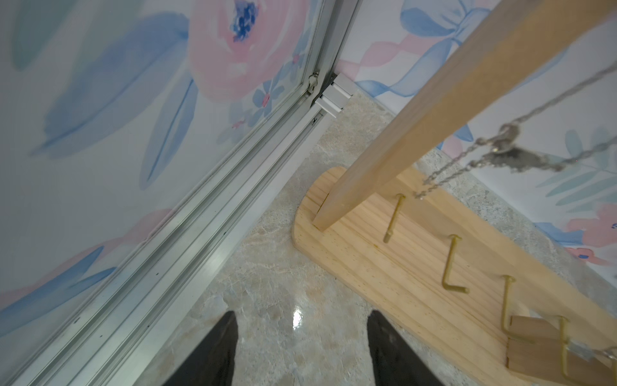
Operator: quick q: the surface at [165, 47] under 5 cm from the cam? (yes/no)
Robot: no
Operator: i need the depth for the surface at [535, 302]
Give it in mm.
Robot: 136
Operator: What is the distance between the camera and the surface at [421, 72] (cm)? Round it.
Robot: 25
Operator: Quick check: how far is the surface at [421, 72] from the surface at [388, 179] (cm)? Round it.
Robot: 21
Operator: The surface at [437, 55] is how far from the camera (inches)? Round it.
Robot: 9
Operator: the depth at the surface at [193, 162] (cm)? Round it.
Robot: 20
